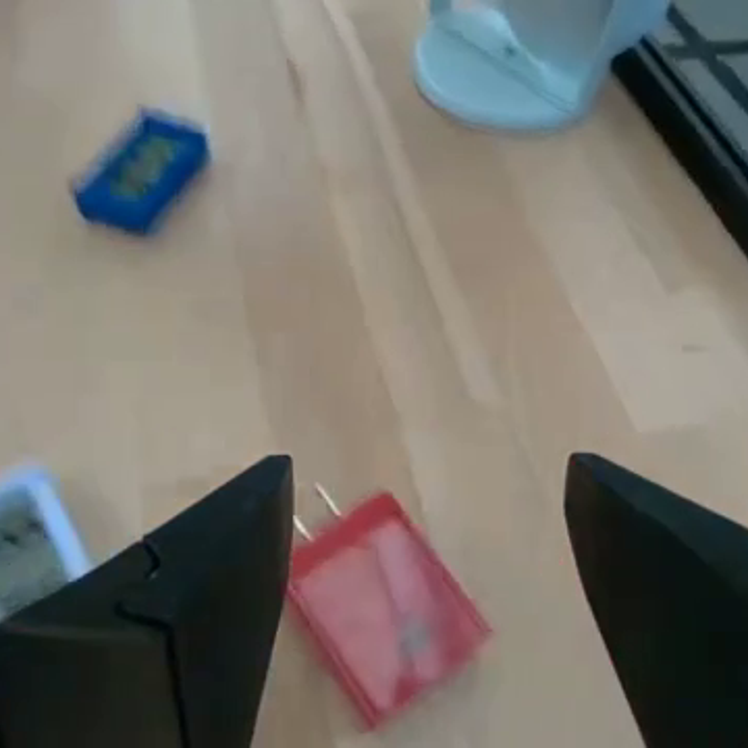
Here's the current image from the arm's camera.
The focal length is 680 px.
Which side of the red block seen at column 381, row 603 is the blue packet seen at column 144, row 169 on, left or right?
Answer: left
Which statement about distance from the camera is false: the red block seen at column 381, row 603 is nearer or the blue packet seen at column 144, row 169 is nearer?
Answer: the blue packet is nearer
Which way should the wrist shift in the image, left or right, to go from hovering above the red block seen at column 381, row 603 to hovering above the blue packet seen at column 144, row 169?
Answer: left
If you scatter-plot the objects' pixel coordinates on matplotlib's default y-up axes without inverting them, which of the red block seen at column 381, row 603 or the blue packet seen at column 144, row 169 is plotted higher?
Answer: the red block
